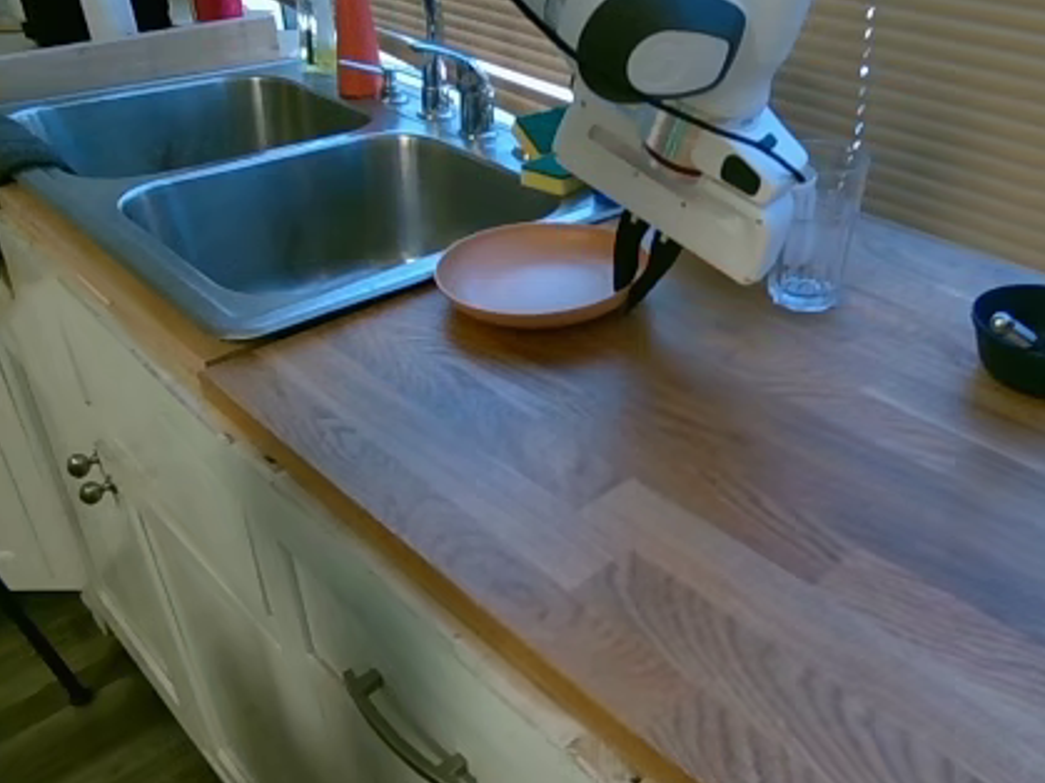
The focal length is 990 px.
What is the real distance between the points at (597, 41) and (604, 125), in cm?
17.5
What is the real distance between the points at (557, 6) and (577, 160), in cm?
19.1
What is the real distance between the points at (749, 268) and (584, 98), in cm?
17.8
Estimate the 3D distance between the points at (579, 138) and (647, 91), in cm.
17.3
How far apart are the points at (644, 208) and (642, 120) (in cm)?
7.9
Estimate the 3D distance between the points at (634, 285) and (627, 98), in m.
0.236
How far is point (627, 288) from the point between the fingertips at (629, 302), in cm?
2.4
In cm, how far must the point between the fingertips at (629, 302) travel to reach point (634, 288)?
2.9
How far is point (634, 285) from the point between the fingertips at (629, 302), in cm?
3.1
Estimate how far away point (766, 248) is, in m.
0.714
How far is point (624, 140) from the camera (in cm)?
74.4
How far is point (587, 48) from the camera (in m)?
0.576
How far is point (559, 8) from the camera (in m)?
0.589
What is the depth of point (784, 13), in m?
0.619
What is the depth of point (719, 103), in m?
0.660
